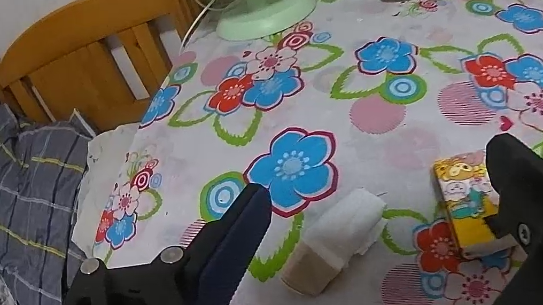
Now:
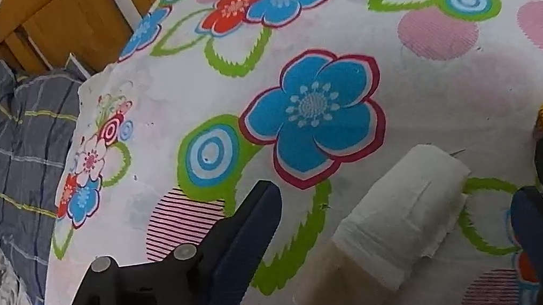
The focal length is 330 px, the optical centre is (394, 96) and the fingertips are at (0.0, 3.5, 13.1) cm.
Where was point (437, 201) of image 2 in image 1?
[364, 221]
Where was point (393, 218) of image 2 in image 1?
[336, 229]
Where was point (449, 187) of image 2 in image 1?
[372, 213]
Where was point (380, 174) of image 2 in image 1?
[331, 206]
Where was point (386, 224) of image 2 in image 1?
[333, 232]
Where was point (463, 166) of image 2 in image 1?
[381, 201]
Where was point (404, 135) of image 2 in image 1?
[349, 184]
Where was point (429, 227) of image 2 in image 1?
[361, 236]
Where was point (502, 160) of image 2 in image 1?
[412, 197]
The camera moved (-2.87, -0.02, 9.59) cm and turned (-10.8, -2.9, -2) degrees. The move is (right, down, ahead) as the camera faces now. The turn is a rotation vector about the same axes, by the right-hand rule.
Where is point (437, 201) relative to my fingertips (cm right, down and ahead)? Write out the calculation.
In image 1: (364, 221)
Lens distortion: too large to triangulate
Estimated depth ≈ 12.4 cm
Right of the camera ≈ 1.7 cm
Down from the camera ≈ 4.1 cm
Offset = (right, down, depth) − fingertips = (1.7, 4.1, 12.4) − (0.0, 3.5, 13.1) = (1.7, 0.6, -0.7) cm
Would closing now pinch that exact spot? yes
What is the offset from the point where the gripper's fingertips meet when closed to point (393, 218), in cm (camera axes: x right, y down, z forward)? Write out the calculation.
In image 1: (336, 229)
Lens distortion: too large to triangulate
Estimated depth ≈ 11.5 cm
Right of the camera ≈ 0.0 cm
Down from the camera ≈ 4.5 cm
Offset = (right, down, depth) − fingertips = (0.0, 4.5, 11.5) − (0.0, 3.5, 13.1) = (0.0, 1.0, -1.6) cm
Would closing now pinch that exact spot? yes
